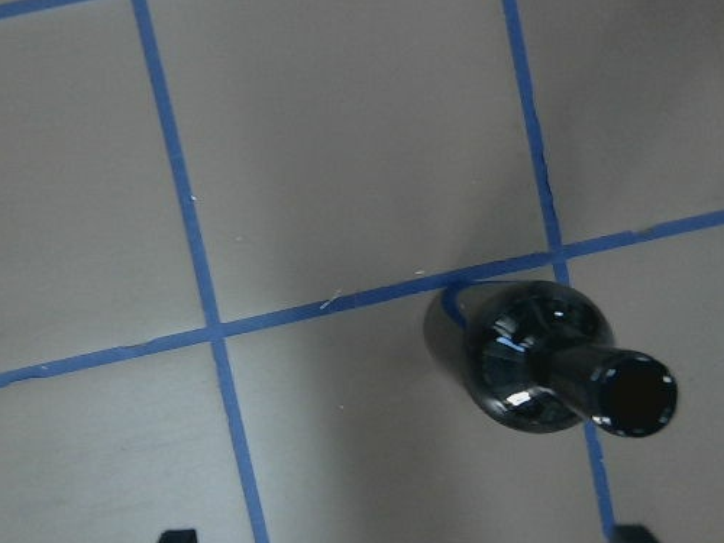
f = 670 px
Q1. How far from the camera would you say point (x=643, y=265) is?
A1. 0.470 m

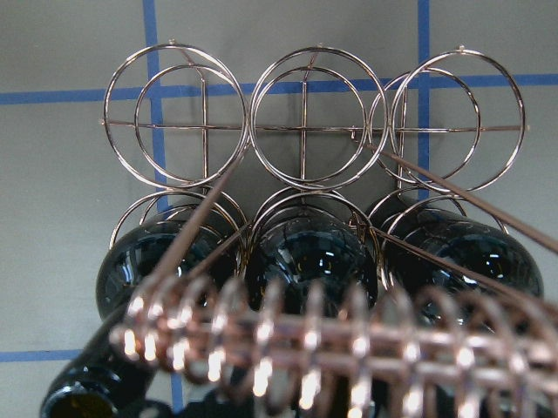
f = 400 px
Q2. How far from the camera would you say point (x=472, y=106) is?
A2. 0.362 m

